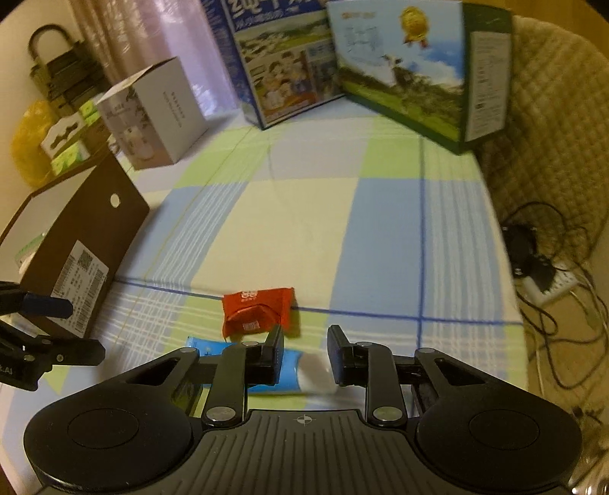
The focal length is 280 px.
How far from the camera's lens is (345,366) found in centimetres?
9.4

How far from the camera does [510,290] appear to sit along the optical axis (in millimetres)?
192

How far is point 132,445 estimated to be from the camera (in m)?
0.04

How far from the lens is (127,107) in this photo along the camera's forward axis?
0.36 meters

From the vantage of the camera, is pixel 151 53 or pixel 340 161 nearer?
pixel 340 161

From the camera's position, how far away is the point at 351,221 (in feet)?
0.91

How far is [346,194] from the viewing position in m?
0.30

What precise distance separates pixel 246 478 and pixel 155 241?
0.35m

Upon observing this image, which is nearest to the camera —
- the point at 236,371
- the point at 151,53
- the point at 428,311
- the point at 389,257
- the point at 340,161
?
the point at 236,371

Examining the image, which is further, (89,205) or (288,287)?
(89,205)

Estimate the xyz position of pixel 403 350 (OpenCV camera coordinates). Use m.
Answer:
(0.071, 0.063, 0.190)

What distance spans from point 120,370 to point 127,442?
9.77 inches

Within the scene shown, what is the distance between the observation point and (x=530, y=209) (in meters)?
0.47

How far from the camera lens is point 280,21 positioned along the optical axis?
32.3cm

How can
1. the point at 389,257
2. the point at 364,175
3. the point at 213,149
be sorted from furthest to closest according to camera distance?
the point at 213,149, the point at 364,175, the point at 389,257

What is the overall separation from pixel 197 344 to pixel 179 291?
0.234 feet

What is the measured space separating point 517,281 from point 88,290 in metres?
0.75

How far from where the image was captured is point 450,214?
25.3 cm

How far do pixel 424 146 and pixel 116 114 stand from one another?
19.91 inches

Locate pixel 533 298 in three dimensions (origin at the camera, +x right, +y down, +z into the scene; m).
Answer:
(0.477, 0.074, 0.450)

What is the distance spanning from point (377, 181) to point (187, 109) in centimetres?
38.9

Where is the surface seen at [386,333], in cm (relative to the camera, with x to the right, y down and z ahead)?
(6.1, 5.2, 20.1)

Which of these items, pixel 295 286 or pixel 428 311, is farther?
pixel 295 286
